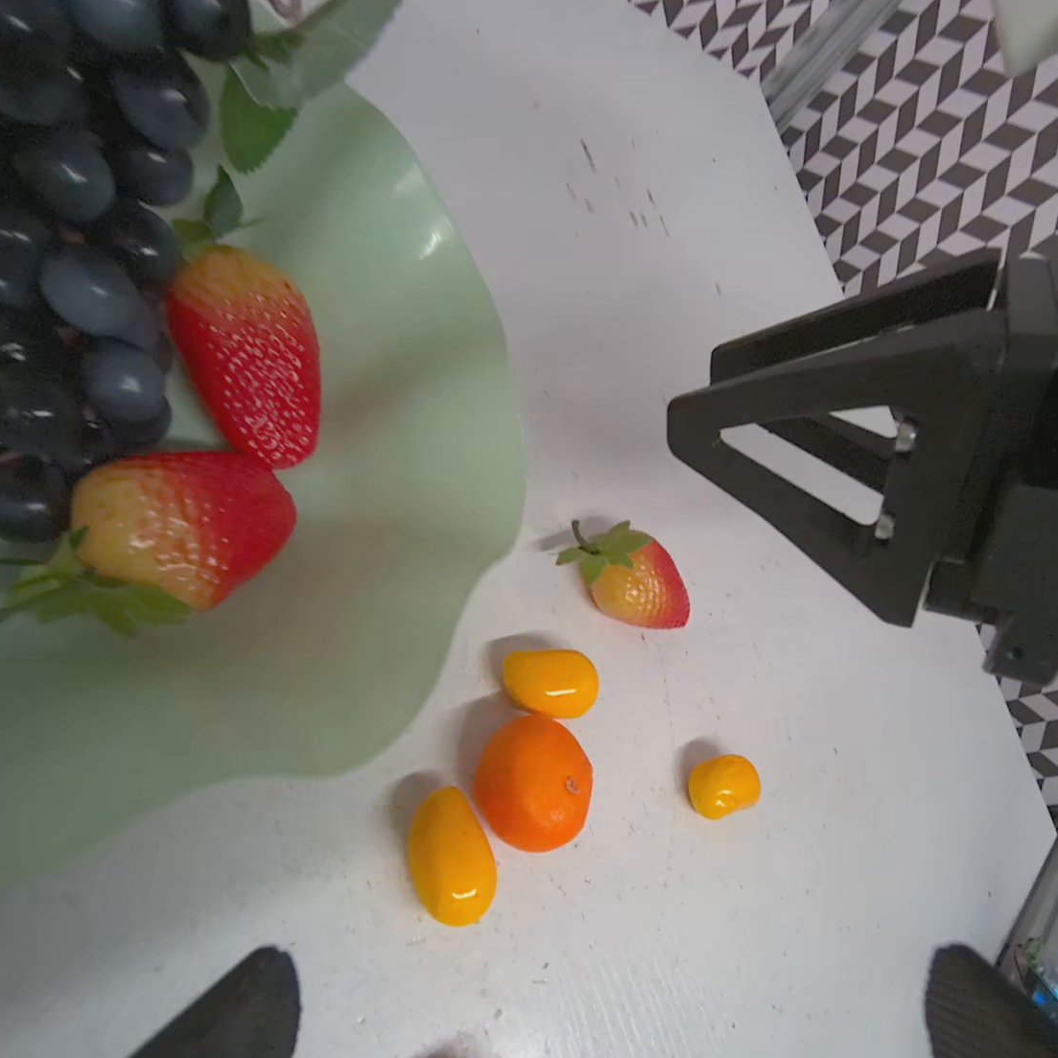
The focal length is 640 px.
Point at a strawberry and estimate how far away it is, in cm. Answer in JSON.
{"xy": [243, 329], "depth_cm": 17.7}
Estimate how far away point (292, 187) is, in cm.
19.5
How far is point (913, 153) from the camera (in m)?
0.58
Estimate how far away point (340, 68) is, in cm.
15.2
